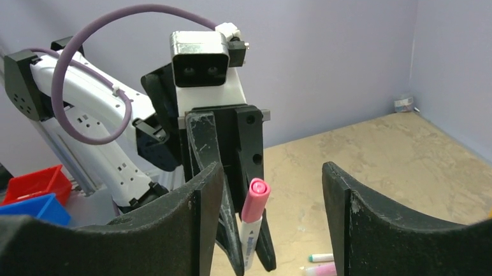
Which side of the fingers is the pink cap located at <259, 189> on, and how far over, in centimeters?
=> left: 0.7
